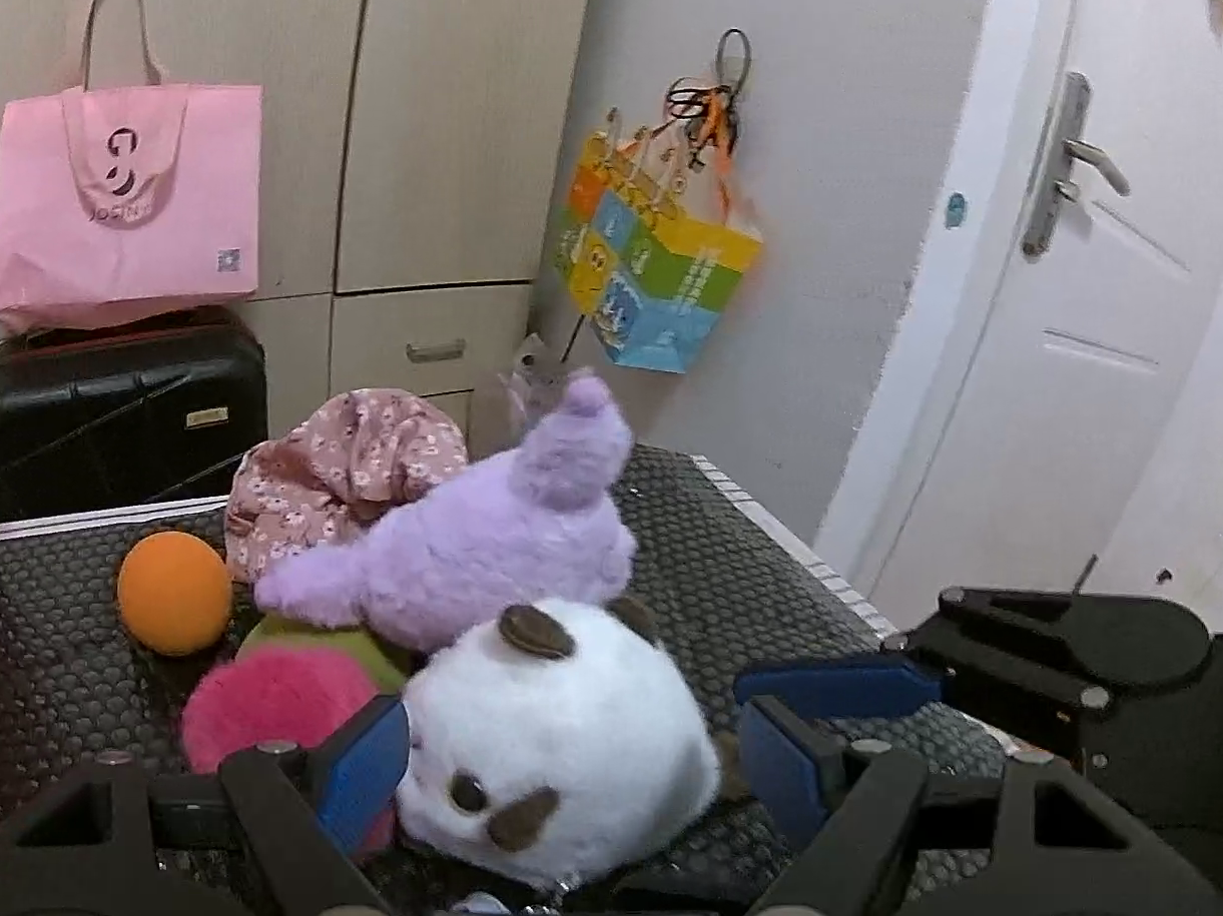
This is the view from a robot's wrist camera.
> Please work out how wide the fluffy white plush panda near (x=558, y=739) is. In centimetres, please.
about 8.0 centimetres
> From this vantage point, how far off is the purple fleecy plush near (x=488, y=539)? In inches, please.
about 7.0 inches
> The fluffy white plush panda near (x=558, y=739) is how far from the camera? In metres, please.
about 0.158 metres
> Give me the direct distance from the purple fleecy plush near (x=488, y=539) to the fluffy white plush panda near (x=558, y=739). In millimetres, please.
about 51 millimetres
